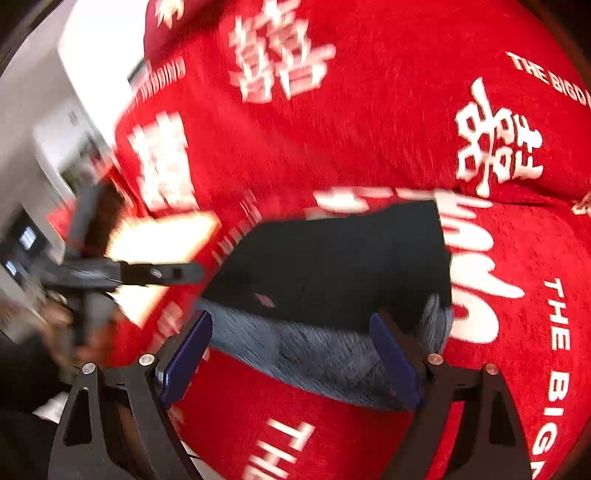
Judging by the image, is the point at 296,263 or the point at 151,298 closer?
the point at 296,263

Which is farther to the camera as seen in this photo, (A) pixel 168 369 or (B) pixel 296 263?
(B) pixel 296 263

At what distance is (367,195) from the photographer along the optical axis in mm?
404

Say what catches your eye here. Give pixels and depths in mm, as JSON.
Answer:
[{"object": "red blanket", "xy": [369, 129], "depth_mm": 320}]

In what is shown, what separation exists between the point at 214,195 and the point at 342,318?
524 mm

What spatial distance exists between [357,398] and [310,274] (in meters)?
0.129

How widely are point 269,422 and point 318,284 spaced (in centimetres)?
15.1

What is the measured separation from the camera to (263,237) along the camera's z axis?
33.3 cm

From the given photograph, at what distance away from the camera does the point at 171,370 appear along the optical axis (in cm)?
6.9

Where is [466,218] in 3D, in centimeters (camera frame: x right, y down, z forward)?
(27.4, -5.2, 27.2)

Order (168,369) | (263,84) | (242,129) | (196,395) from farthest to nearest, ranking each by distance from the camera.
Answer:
(242,129) > (263,84) > (196,395) > (168,369)

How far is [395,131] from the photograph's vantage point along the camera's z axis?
30.2 cm

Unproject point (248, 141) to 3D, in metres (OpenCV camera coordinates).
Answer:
(-0.092, -0.241, 0.452)

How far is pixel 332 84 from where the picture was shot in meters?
0.315

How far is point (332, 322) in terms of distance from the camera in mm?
177

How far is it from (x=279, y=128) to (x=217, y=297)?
334mm

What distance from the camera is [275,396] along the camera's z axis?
199 mm

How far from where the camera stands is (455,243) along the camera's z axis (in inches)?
9.75
